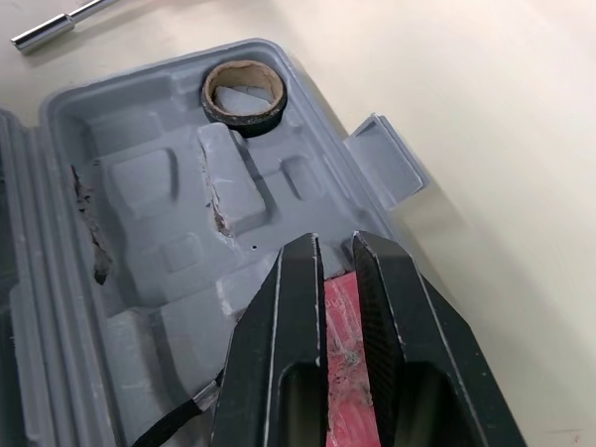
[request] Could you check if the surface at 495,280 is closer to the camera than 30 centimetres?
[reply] yes
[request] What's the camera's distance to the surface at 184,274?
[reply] Around 15.4 centimetres.
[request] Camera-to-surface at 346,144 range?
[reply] Somewhere near 17.7 centimetres.
